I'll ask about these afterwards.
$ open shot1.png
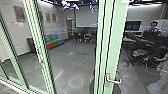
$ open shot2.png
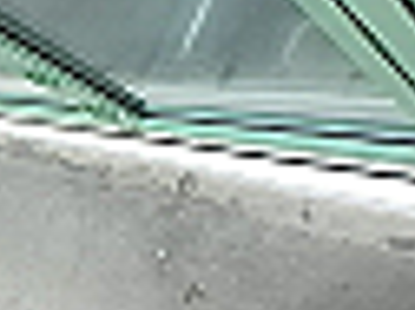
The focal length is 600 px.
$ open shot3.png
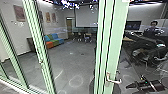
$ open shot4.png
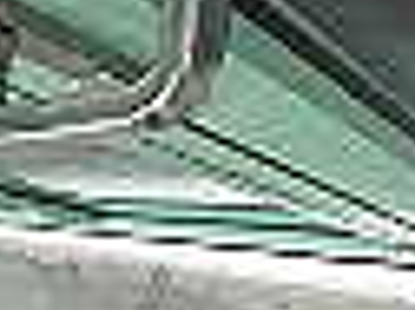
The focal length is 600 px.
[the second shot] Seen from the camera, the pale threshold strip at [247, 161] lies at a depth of 141 centimeters.
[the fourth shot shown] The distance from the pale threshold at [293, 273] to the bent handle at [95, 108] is 117 centimeters.
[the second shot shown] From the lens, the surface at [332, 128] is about 120 centimeters away.
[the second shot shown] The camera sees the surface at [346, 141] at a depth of 119 centimeters.
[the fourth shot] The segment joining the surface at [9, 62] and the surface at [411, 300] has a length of 107 centimeters.
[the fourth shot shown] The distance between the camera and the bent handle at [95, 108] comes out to 20 centimeters.
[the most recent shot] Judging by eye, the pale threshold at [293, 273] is 132 centimeters from the camera.
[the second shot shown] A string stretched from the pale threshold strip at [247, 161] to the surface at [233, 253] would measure 22 centimeters.
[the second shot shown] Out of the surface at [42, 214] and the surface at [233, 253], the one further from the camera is the surface at [42, 214].
